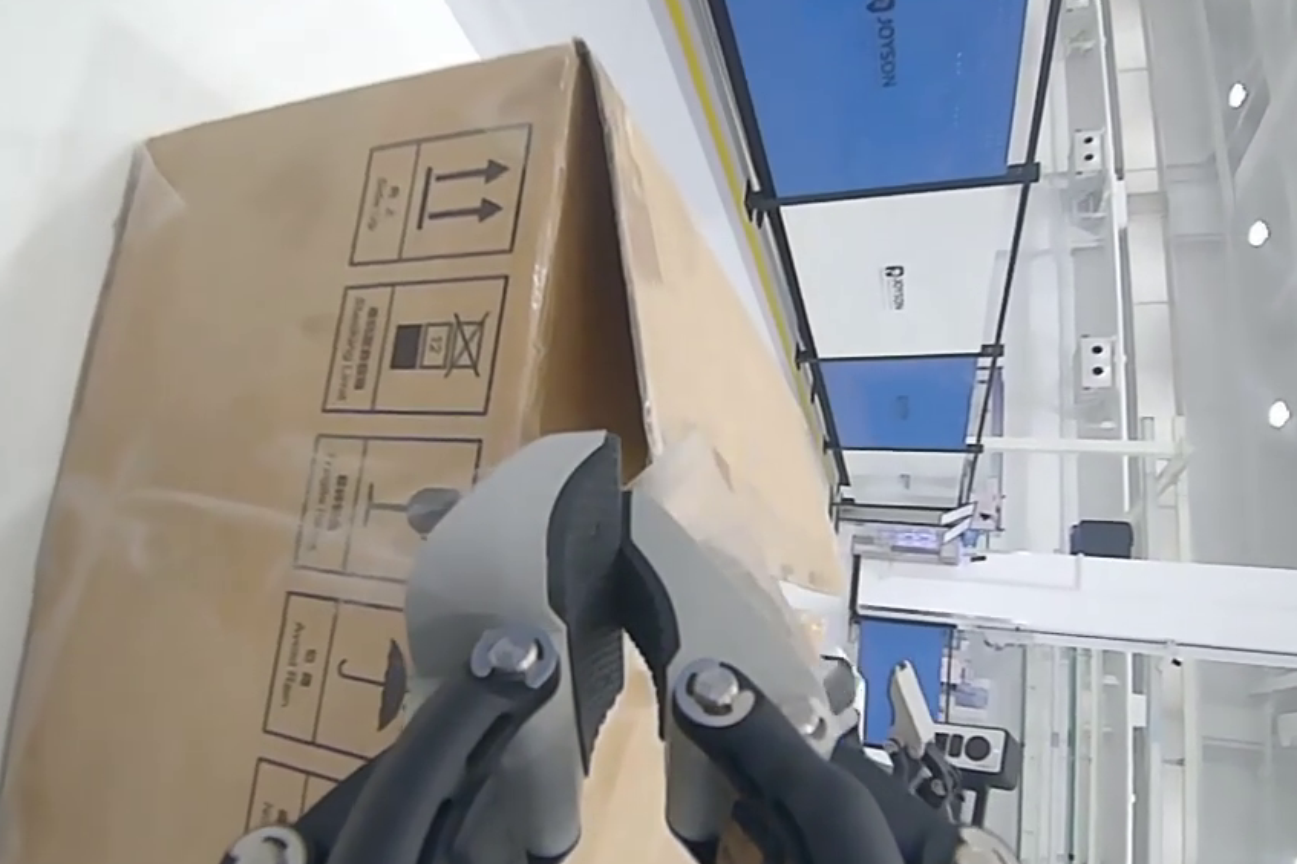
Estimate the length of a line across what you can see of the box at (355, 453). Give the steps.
True span ~ 23.4 cm
Edge pixels: (23, 663), (699, 237)
Apparent span = sqrt((699 - 23)**2 + (663 - 237)**2) = 799 px
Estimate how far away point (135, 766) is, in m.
0.182
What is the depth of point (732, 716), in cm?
8.3
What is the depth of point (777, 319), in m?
3.875
